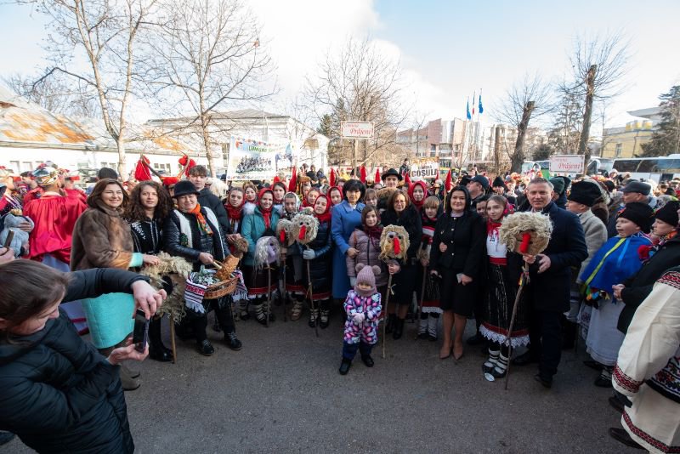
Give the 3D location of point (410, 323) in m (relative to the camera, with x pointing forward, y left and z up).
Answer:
(5.13, -1.15, -1.59)

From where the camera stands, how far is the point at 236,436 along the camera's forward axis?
111 inches

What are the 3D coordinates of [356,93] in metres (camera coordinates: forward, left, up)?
(13.86, -0.74, 5.91)

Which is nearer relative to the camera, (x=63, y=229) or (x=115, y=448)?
(x=115, y=448)

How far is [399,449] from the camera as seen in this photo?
2701mm

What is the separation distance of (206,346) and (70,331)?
9.18 ft

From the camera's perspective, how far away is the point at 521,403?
3250 mm

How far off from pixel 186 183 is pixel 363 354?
305 cm

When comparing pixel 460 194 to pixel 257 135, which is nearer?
pixel 460 194

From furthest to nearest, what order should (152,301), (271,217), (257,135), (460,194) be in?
(257,135) > (271,217) > (460,194) > (152,301)

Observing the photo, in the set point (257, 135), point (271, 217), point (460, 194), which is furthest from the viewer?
point (257, 135)

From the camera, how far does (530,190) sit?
3.49 m

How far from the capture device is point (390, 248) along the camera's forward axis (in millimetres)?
4090

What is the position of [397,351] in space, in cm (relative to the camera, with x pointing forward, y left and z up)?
(423, -78, -169)

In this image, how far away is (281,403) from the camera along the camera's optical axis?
3.23 m

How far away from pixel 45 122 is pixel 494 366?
27.4m

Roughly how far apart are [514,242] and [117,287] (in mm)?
3424

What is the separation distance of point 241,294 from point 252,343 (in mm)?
792

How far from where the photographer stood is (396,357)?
4082 millimetres

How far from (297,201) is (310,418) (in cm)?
326

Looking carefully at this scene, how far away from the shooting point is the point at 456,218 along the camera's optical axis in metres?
3.91

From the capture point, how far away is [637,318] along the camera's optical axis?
185 centimetres

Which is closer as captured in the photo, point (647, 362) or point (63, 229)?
point (647, 362)
